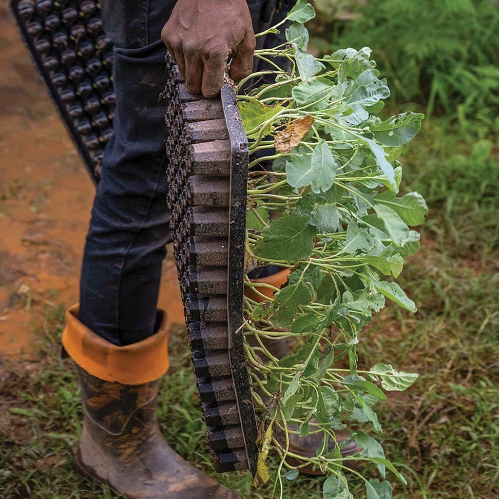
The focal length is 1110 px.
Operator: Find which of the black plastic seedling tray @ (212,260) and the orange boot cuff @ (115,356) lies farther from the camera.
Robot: the orange boot cuff
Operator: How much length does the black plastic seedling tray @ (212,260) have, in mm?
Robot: 539 mm
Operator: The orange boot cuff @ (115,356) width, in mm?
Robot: 171 mm
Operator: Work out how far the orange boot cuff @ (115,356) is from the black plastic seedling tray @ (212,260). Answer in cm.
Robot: 39.0 cm
